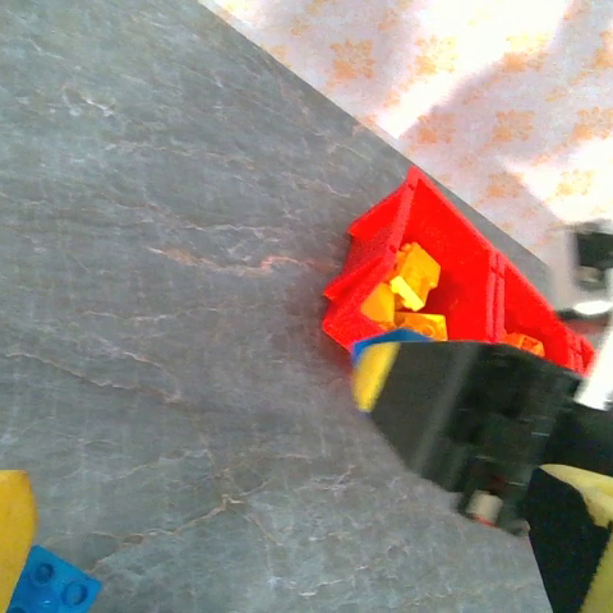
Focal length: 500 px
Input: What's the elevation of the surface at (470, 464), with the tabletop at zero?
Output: 15.3 cm.
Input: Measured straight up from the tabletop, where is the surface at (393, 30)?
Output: 8.9 cm.
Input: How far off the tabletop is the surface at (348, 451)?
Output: 0.0 cm.
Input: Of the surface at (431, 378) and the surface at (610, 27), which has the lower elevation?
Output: The surface at (431, 378).
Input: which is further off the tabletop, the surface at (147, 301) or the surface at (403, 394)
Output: The surface at (403, 394).
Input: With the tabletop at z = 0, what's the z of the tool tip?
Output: 18.9 cm.
